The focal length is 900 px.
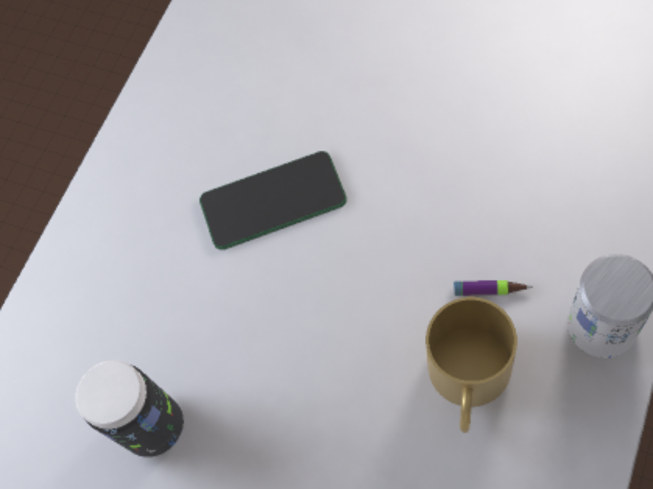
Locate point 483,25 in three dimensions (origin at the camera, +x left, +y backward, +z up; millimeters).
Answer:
(-196, -1114, 273)

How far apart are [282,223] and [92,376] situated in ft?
0.931

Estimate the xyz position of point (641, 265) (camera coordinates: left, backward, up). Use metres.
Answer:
(-0.301, -0.843, -0.020)

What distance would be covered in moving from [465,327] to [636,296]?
0.192m

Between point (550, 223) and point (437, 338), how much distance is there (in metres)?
0.192

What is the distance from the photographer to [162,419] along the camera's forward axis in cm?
88.6

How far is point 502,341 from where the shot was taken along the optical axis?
3.055ft

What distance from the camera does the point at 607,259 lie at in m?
0.850

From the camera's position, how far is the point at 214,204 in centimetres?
104.7

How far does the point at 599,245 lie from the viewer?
3.196 ft

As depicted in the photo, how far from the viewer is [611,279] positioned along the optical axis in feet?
2.760

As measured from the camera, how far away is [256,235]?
40.36 inches

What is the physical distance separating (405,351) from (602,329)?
0.212 meters

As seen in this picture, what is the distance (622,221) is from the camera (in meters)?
0.982

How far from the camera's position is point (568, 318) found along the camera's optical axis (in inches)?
36.79

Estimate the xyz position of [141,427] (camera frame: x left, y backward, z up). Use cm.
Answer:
(17.0, -85.3, -16.9)

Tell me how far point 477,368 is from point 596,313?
0.501 ft
